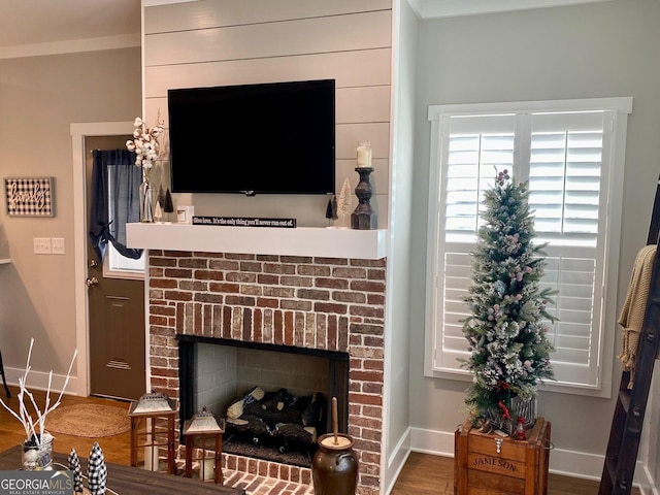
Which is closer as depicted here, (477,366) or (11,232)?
(477,366)

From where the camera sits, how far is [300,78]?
297 centimetres

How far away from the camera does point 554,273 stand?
10.4 feet

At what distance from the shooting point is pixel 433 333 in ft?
11.3

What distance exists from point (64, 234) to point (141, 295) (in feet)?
2.75

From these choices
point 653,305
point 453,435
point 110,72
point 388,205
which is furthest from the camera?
point 110,72

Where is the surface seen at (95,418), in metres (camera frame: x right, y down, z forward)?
(-1.69, 1.23, 4.01)

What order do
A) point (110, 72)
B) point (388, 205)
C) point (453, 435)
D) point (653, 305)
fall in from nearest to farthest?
1. point (653, 305)
2. point (388, 205)
3. point (453, 435)
4. point (110, 72)

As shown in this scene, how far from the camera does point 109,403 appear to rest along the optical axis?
432 cm

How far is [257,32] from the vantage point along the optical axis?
3029 mm

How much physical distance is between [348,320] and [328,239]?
0.48m

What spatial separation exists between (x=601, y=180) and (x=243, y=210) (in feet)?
6.50

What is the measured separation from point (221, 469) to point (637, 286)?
2.26 m

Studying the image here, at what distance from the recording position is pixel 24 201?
451cm

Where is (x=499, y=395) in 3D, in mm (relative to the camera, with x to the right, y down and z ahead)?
(867, 756, 2840)

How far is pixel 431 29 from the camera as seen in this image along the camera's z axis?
3334 mm

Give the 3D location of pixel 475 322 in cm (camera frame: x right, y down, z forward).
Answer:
(76, 39, 288)

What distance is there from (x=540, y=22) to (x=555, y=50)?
0.58 feet

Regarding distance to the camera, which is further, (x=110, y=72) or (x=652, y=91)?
(x=110, y=72)

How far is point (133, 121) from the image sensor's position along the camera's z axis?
4.13 metres

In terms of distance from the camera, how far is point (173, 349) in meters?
3.34

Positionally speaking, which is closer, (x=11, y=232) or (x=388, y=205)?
(x=388, y=205)

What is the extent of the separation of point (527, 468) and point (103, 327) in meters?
3.27
